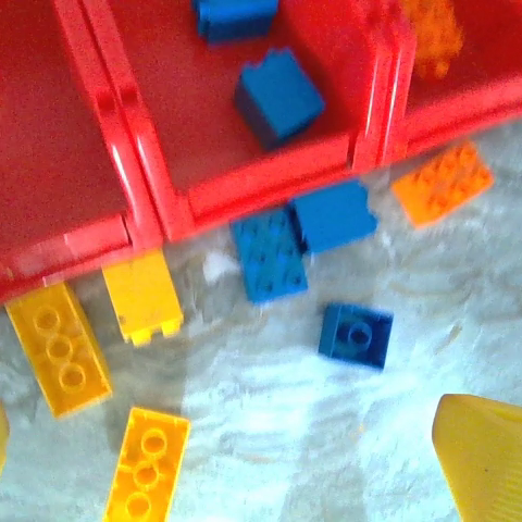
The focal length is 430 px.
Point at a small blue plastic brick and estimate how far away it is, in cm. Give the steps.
Location: (355, 336)
Endpoints: (323, 327), (387, 341)
Apparent size = sqrt((387 - 323)^2 + (341 - 327)^2) = 66 px
Actual size ≈ 3.5 cm
Depth = focal length * actual size / apparent size = 430 * 3.5 / 66 = 22.8 cm
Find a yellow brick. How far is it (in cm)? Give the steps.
Location: (48, 318)
Endpoints: (36, 291), (86, 404)
Apparent size = sqrt((86 - 36)^2 + (404 - 291)^2) = 124 px
Actual size ≈ 6.3 cm
Depth = focal length * actual size / apparent size = 430 * 6.3 / 124 = 21.8 cm
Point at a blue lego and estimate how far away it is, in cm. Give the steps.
Location: (224, 21)
Endpoints: (198, 21), (271, 21)
Apparent size = 271 - 198 = 73 px
Actual size ≈ 4.3 cm
Depth = focal length * actual size / apparent size = 430 * 4.3 / 73 = 25.3 cm
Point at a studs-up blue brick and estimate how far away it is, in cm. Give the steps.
Location: (280, 102)
Endpoints: (255, 67), (299, 133)
Apparent size = sqrt((299 - 255)^2 + (133 - 67)^2) = 79 px
Actual size ≈ 4.2 cm
Depth = focal length * actual size / apparent size = 430 * 4.2 / 79 = 22.9 cm
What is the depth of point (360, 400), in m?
0.25
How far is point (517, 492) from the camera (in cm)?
6.9
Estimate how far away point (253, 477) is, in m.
0.24
